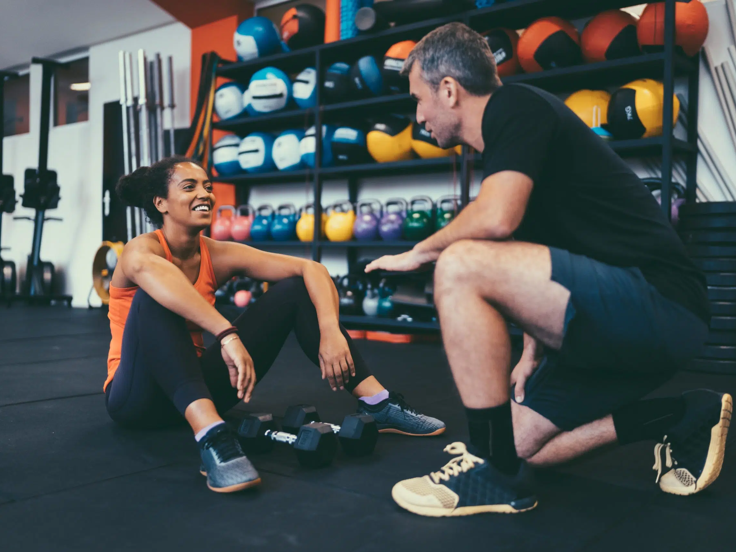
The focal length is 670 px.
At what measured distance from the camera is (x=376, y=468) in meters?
1.60

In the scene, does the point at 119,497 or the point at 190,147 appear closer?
the point at 119,497

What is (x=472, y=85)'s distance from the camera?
1383 millimetres

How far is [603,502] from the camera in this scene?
4.54 feet

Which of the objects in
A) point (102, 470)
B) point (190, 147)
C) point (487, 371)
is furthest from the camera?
point (190, 147)

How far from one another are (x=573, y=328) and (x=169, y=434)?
3.91 feet

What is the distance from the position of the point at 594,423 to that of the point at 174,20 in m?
5.69

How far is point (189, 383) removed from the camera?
1525 millimetres

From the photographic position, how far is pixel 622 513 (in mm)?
1325

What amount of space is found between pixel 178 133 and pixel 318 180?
7.02 feet

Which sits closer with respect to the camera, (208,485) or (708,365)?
(208,485)

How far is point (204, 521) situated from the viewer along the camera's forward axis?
1246 mm

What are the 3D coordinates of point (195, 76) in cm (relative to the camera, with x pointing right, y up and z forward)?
(-148, 172, 575)

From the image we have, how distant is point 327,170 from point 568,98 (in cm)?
162

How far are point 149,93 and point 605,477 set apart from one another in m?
5.31

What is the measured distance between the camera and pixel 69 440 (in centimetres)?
182

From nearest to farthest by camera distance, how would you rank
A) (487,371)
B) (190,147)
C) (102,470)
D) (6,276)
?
(487,371) → (102,470) → (190,147) → (6,276)

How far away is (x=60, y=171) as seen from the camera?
23.3 feet

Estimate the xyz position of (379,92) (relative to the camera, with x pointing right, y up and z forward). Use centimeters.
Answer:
(7, 117, 424)

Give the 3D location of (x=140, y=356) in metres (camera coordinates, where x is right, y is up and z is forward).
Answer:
(-0.56, -0.20, 1.64)

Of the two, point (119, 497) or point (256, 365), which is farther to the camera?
point (256, 365)

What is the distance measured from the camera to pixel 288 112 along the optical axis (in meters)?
4.64

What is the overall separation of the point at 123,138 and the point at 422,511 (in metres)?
5.95
